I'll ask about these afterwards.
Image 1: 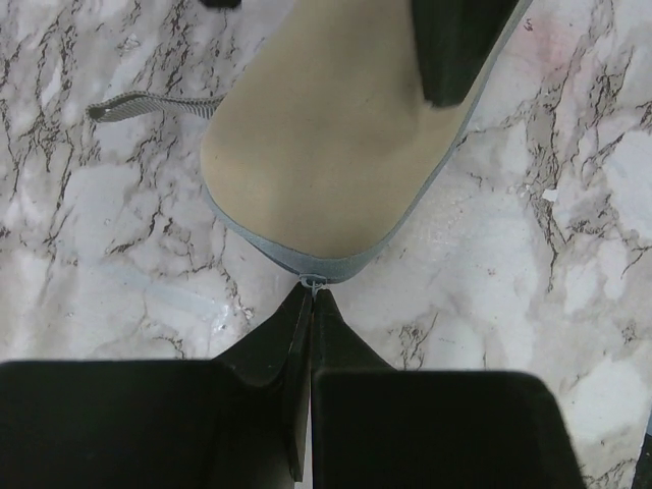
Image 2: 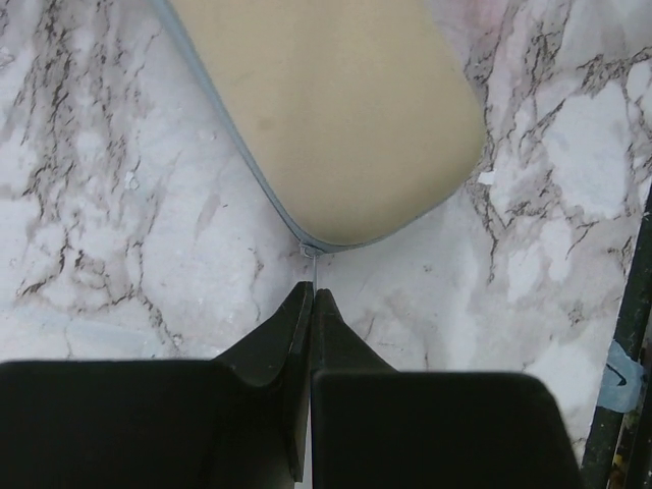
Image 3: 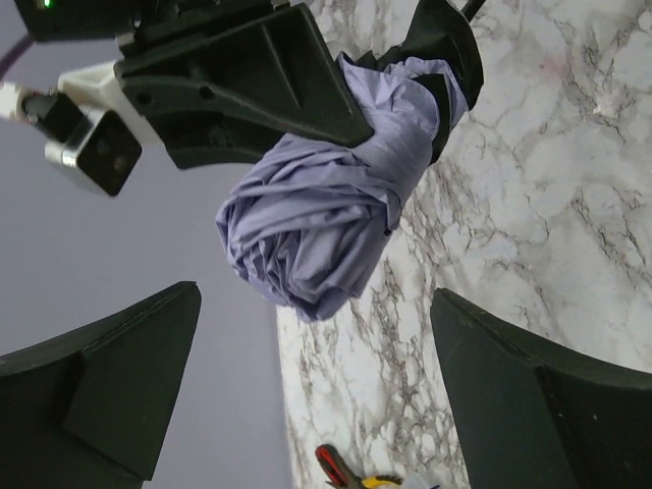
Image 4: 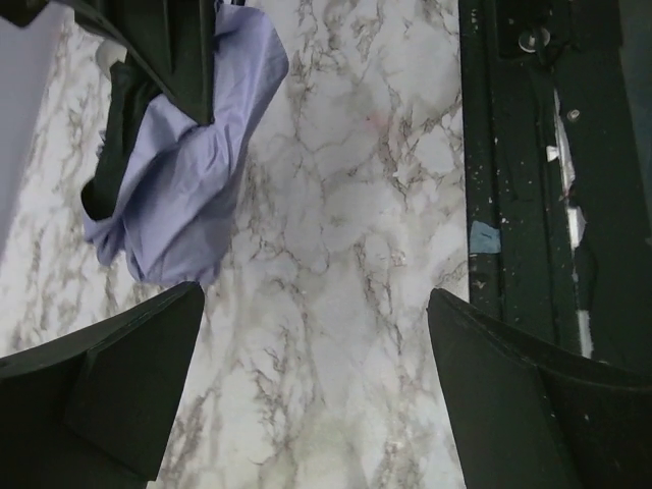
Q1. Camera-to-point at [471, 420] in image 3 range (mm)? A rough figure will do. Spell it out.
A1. one hundred six millimetres

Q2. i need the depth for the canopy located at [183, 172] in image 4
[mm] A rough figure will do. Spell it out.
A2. two hundred forty-seven millimetres

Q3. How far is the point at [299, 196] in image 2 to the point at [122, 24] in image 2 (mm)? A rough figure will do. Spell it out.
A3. one hundred seventeen millimetres

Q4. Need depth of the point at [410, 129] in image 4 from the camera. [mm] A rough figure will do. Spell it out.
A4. four hundred fifty-one millimetres

